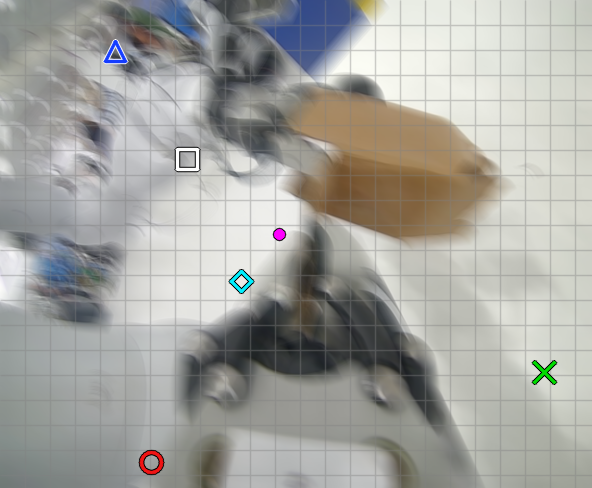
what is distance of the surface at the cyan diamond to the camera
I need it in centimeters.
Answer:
177.1 cm.
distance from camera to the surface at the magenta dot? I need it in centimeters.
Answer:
163.0 cm.
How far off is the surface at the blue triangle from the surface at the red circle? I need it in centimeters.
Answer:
569.9 cm.
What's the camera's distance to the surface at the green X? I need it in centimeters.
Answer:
18.3 cm.
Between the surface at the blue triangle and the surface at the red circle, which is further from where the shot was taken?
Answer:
The surface at the blue triangle.
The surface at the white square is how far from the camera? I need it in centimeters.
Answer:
29.4 cm.
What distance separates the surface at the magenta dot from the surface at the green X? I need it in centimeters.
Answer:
150.0 cm.
